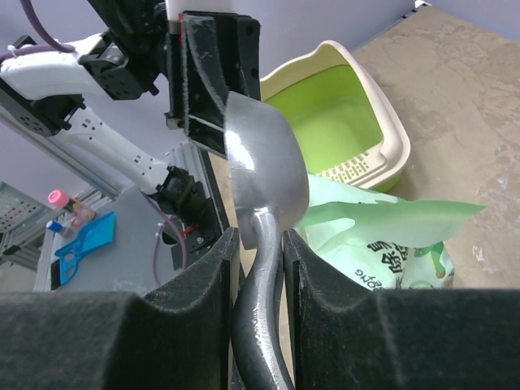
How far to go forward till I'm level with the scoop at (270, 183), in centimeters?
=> 2.2 cm
